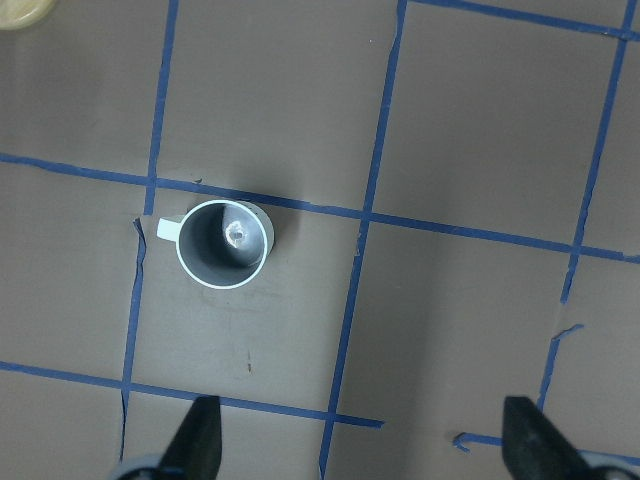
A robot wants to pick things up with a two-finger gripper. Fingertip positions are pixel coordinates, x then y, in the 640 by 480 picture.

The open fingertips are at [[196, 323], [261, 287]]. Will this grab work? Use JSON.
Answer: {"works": false, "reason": "slips"}

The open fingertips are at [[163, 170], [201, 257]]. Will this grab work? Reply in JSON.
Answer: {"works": false, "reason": "finger_hits_object"}

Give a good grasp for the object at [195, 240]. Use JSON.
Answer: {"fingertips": [[186, 207], [223, 292]]}

